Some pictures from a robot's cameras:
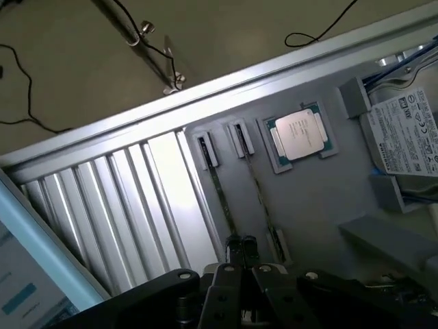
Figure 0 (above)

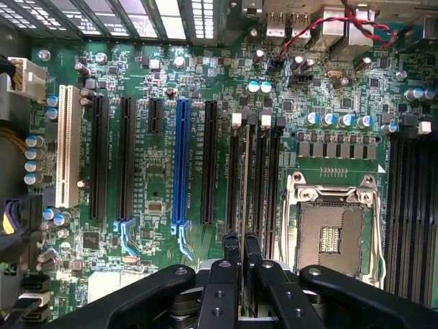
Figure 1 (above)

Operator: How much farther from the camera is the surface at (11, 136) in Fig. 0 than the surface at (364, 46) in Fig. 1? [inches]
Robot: 40.0 inches.
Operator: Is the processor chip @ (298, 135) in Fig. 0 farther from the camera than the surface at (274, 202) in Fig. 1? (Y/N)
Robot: Y.
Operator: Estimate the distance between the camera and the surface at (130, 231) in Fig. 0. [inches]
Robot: Roughly 11.2 inches.
